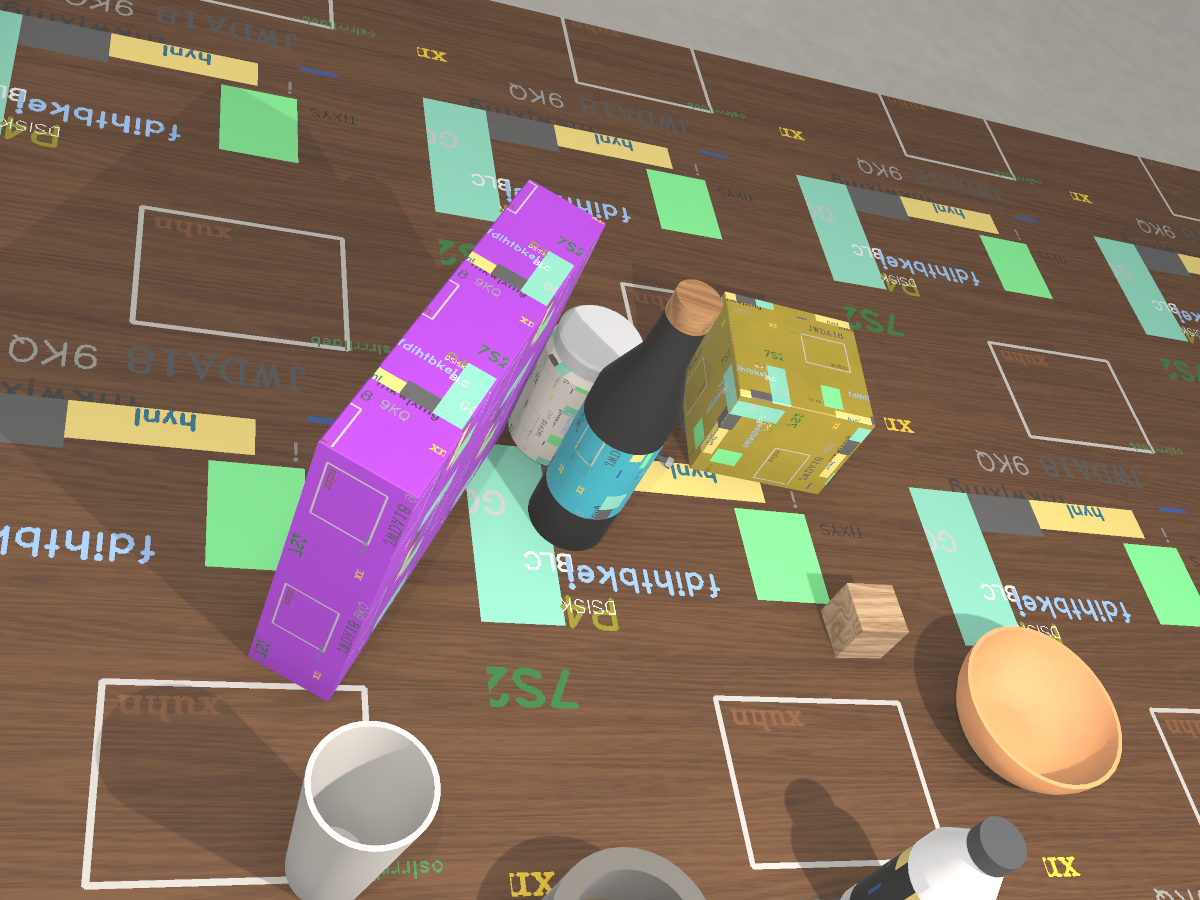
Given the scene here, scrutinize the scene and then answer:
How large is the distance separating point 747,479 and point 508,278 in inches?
13.75

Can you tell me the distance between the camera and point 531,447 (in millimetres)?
922

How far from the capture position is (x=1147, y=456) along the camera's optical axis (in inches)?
48.09

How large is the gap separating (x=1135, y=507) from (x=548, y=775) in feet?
2.178

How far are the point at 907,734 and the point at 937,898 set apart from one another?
0.198 metres

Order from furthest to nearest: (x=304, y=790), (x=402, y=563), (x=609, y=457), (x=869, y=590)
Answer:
(x=869, y=590) → (x=609, y=457) → (x=402, y=563) → (x=304, y=790)

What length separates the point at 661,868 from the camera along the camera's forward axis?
72.2 centimetres

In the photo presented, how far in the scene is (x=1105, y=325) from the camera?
1337mm

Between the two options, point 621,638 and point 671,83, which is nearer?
point 621,638

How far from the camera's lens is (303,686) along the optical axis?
2.492 ft

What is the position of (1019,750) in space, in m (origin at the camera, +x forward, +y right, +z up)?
(0.932, 0.308, -0.220)

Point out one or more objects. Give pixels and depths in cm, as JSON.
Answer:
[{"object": "box", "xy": [417, 439], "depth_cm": 62.7}, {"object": "bottle", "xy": [948, 865], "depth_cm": 71.5}]

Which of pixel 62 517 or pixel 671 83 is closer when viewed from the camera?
pixel 62 517

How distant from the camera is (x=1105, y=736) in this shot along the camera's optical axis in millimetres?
921

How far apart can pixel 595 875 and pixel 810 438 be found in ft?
1.289

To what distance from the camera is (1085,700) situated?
94.3 cm

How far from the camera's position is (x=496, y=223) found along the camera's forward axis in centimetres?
74.7

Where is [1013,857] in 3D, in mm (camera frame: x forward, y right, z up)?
(699, 228, -224)
